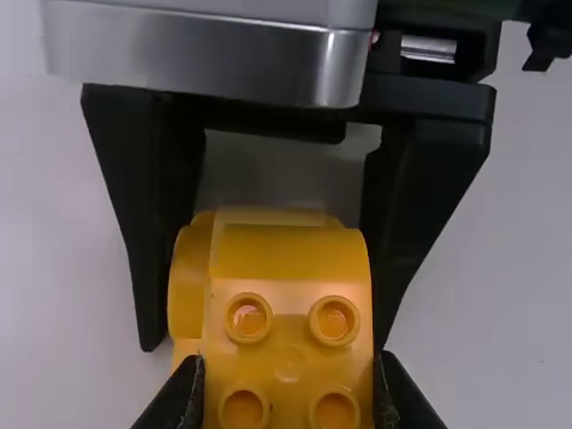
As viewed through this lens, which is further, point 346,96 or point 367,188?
point 367,188

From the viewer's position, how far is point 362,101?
109 mm

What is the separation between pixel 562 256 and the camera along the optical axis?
0.575 feet

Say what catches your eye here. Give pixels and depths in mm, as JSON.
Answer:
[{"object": "curved yellow block", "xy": [289, 335], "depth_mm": 89}]

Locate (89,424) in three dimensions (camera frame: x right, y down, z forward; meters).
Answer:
(-0.060, 0.064, 0.141)

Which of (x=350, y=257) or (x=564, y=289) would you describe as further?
(x=564, y=289)

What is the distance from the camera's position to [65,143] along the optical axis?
182 mm

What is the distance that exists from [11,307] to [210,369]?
10.3 cm

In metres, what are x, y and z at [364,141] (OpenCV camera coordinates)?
(0.032, -0.030, 0.191)

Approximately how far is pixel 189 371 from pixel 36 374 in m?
0.091

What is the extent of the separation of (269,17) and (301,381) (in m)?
0.062

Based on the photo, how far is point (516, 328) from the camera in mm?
163

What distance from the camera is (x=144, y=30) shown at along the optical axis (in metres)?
0.064

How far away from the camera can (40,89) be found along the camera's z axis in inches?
7.55

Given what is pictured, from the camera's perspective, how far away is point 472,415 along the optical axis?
150mm

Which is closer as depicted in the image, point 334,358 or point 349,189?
point 334,358

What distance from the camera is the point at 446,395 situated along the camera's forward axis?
0.499 ft

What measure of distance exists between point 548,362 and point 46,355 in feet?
0.544
